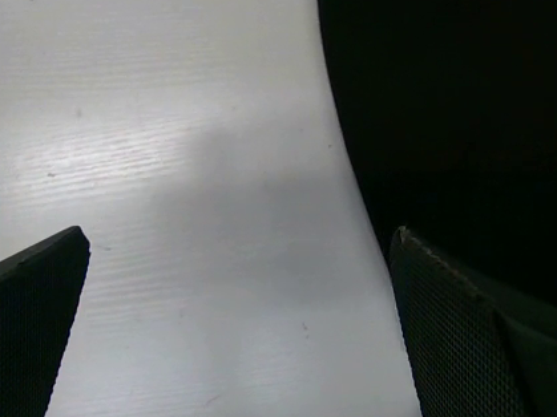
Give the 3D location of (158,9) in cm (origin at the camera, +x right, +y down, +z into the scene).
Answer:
(-7.8, -12.9, 32.8)

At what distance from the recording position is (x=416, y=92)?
1.162 feet

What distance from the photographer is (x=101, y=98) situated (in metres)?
0.33

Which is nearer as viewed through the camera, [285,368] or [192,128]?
[192,128]

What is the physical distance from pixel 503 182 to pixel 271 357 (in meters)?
0.20

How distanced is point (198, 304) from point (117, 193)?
0.300 ft

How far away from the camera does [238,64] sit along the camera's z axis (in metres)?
0.34

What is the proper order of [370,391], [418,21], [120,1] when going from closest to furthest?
[120,1], [418,21], [370,391]

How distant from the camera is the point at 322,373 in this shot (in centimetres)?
36.8

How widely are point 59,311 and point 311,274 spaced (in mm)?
246

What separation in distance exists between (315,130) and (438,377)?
254mm

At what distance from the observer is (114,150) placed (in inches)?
13.13

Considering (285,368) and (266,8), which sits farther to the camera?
(285,368)

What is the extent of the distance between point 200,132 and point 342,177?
100 millimetres

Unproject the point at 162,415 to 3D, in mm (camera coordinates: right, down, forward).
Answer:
(-78, 138, 355)

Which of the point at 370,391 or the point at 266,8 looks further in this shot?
the point at 370,391

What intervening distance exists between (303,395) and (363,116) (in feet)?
0.64

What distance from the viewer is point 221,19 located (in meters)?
0.33

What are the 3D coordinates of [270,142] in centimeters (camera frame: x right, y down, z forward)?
(-0.5, -4.4, 34.7)

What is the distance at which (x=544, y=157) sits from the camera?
370 mm

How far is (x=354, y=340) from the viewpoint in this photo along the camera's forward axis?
0.37 meters

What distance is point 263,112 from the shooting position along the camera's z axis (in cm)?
34.4

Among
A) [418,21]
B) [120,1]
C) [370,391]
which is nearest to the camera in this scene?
[120,1]
